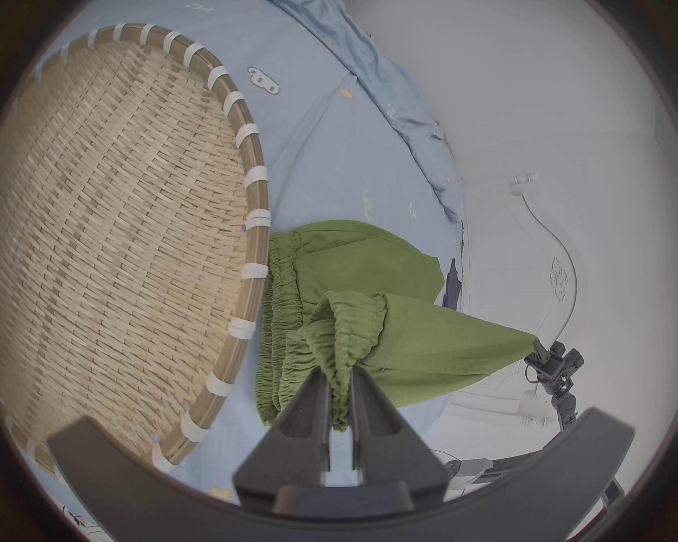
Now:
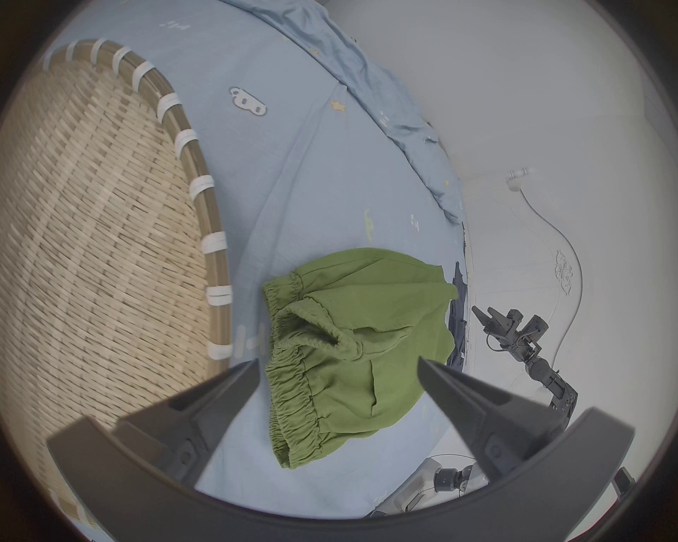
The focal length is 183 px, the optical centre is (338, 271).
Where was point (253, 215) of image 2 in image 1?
hidden
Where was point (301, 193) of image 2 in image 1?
[305, 165]
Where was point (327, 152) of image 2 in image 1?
[332, 133]
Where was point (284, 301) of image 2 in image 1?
[283, 252]
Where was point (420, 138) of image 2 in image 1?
[425, 133]
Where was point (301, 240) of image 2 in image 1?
[301, 204]
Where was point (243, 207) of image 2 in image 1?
hidden
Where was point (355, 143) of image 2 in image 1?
[359, 128]
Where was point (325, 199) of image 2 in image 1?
[327, 174]
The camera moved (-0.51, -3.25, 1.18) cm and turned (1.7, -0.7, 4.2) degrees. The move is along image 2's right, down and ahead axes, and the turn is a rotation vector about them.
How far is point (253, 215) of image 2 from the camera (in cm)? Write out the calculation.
Match in image 1: hidden, so can't triangulate
Estimated depth ≈ 15.0 cm
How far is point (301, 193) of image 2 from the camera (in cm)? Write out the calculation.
Match in image 1: (305, 165)
Lens distortion: too large to triangulate
Estimated depth ≈ 19.1 cm
